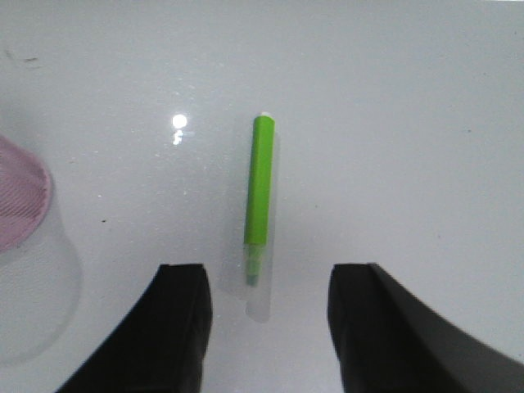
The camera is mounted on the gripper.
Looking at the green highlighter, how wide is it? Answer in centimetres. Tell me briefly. It's about 1.5 cm across.
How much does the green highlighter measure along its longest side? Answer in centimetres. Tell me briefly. It's 12.3 cm long.
